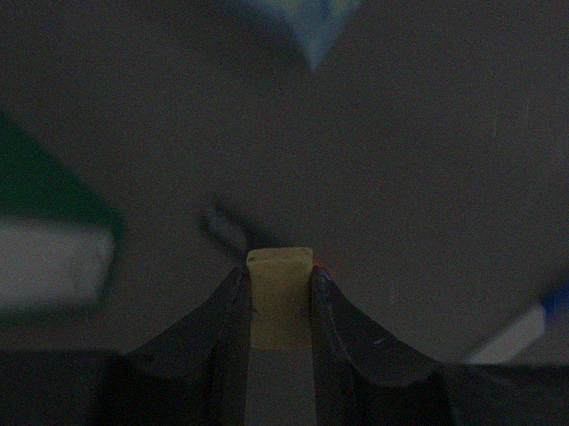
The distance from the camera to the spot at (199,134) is 33.1 centimetres.
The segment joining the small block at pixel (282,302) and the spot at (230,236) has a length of 17.0 centimetres.
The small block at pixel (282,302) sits 13.9 centimetres from the camera.
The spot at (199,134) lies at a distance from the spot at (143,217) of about 7.8 centimetres.
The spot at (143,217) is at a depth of 33.1 centimetres.
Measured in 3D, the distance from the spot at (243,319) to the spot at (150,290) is 22.9 centimetres.
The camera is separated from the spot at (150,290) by 32.2 centimetres.
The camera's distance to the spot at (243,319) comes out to 11.4 centimetres.
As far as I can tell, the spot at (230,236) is 30.4 centimetres from the camera.
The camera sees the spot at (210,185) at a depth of 32.3 centimetres.
